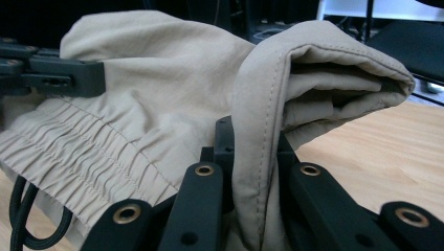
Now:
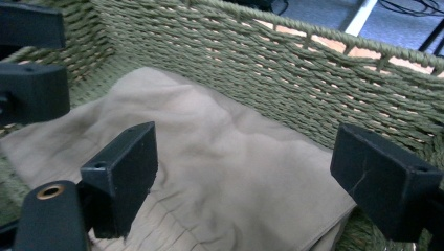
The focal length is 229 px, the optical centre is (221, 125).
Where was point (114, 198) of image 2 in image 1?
on the gripper
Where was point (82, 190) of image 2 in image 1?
on the gripper
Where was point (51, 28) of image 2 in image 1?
moved
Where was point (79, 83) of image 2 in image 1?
hidden
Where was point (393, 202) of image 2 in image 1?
on the gripper
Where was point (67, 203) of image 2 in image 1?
on the gripper
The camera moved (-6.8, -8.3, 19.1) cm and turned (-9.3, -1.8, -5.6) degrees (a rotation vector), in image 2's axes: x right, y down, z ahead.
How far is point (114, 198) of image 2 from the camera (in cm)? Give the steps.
Match in image 1: it moves with the camera, so can't triangulate
Estimated depth ≈ 6.4 cm
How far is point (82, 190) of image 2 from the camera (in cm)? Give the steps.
Match in image 1: it moves with the camera, so can't triangulate
Estimated depth ≈ 6.3 cm
